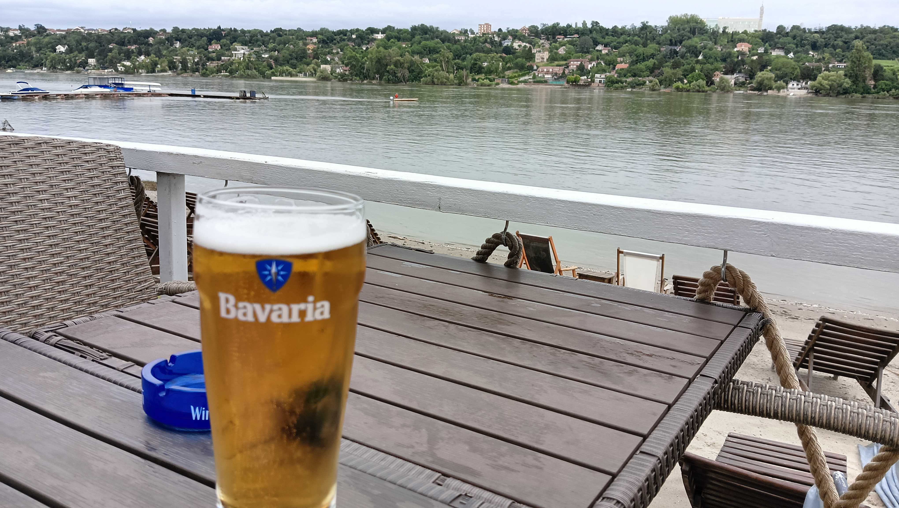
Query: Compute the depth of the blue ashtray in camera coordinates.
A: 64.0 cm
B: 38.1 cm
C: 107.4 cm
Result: A
